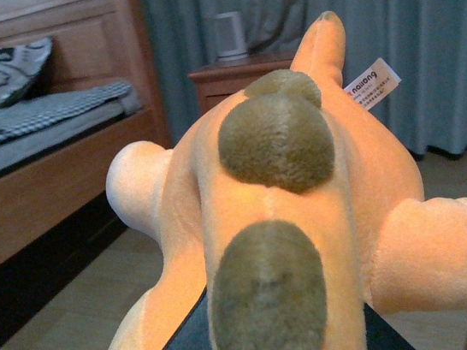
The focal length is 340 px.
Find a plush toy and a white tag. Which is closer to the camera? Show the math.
Plush toy: pixel (286, 204), depth ≈ 6.3 cm
White tag: pixel (379, 80), depth ≈ 19.0 cm
Compare the depths: 6.3 < 19.0
Closer to the camera: plush toy
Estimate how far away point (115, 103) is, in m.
1.068
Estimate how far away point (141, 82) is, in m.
1.136
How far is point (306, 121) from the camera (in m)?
0.066
